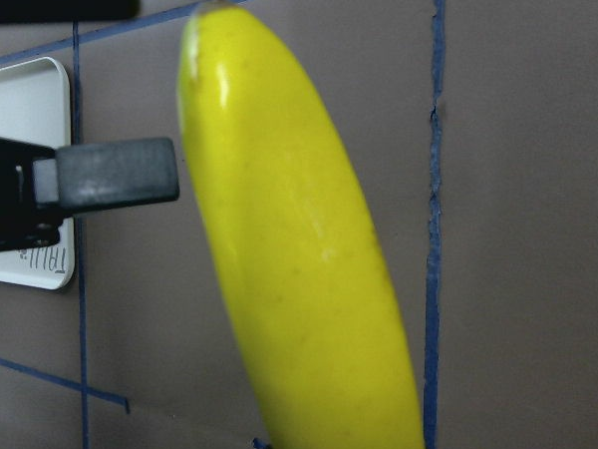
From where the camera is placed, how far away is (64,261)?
0.55 m

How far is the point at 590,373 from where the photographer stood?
0.945 feet

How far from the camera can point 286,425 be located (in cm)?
11.6

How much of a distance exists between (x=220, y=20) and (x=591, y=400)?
1.025ft

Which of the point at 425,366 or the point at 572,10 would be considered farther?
the point at 425,366

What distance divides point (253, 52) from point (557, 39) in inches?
10.09

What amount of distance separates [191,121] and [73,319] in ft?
1.67

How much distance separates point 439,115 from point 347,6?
0.374ft

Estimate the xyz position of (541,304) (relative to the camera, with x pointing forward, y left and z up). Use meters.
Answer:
(0.300, -0.159, -0.052)

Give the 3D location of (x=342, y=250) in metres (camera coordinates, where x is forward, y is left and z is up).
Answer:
(0.109, -0.010, -0.006)

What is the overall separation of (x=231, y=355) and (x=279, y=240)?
34.8cm

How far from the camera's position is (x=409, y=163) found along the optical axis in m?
0.34

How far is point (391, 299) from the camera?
4.64 inches

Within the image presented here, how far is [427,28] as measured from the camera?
1.069 ft

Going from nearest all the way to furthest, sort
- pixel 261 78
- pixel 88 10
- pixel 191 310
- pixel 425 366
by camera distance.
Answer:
1. pixel 88 10
2. pixel 261 78
3. pixel 425 366
4. pixel 191 310

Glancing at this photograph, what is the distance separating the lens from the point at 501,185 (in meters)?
0.31

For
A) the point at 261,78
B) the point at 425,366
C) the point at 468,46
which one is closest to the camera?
the point at 261,78

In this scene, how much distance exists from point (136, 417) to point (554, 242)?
0.44 meters

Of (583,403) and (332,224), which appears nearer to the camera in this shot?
(332,224)

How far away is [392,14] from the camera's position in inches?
13.31

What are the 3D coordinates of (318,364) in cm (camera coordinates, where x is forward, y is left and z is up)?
(10.9, -0.5, -3.3)

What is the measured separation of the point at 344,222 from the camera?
0.11 meters

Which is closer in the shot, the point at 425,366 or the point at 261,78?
the point at 261,78
